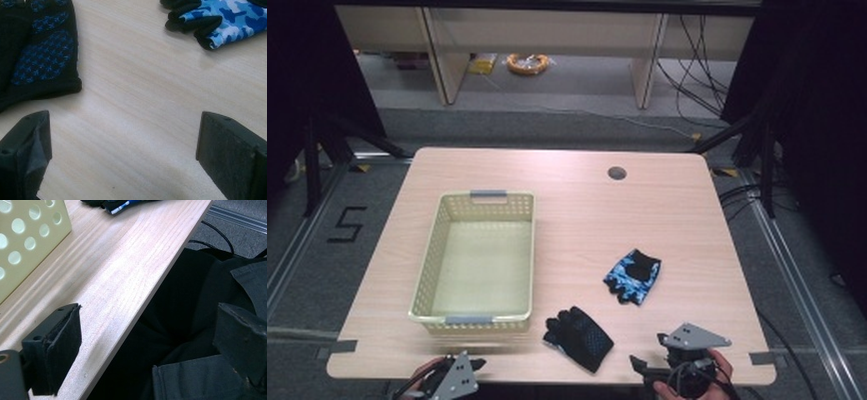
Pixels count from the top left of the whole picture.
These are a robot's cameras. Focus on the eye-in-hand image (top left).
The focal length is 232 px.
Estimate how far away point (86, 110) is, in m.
0.154
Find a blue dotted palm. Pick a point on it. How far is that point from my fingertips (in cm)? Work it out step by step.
Where the fingertips would meet: pixel (121, 122), depth ≈ 11.2 cm
Blue dotted palm: pixel (46, 57), depth ≈ 16.6 cm
Forward = object depth - fingertip depth = 16.6 - 11.2 = 5.4 cm
Right of the fingertips ≈ -4.9 cm
Down from the fingertips ≈ -4.4 cm
Straight-line distance = √(forward² + right² + down²) = √(5.4² + (-4.9)² + (-4.4)²) = 8.5 cm
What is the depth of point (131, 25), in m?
0.188
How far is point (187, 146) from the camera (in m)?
0.136
